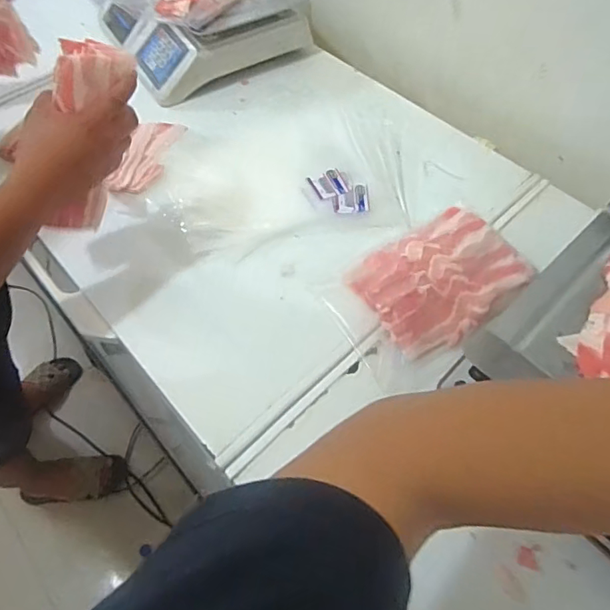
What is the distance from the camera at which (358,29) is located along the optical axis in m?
0.981

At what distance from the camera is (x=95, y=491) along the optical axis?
1458 millimetres

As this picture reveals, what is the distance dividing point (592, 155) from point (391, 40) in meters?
0.418

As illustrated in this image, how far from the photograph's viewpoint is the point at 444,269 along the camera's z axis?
2.263ft

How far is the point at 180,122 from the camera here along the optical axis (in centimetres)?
84.1

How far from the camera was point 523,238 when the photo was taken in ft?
2.486

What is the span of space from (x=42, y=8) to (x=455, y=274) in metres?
0.989

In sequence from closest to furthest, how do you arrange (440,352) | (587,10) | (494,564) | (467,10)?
(494,564)
(440,352)
(587,10)
(467,10)

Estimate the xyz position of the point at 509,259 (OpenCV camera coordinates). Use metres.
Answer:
(0.271, -0.066, 0.709)

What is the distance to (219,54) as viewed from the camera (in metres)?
0.837

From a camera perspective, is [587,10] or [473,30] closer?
[587,10]

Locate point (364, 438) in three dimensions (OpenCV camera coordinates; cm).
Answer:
(3.2, 7.3, 30.1)

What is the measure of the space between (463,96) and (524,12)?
17.7 centimetres

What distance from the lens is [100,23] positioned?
98.5 centimetres

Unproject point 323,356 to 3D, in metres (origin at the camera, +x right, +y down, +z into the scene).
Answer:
(0.021, 0.062, 0.663)

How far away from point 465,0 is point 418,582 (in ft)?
2.711

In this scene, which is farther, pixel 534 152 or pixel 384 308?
pixel 534 152

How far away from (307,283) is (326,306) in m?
0.043

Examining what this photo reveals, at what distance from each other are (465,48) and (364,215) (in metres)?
0.379

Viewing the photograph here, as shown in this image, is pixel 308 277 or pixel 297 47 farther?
pixel 297 47

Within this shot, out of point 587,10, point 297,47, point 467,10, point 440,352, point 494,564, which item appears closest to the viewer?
point 494,564

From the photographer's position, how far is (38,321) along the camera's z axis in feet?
5.181

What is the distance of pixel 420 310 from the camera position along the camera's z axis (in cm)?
66.4
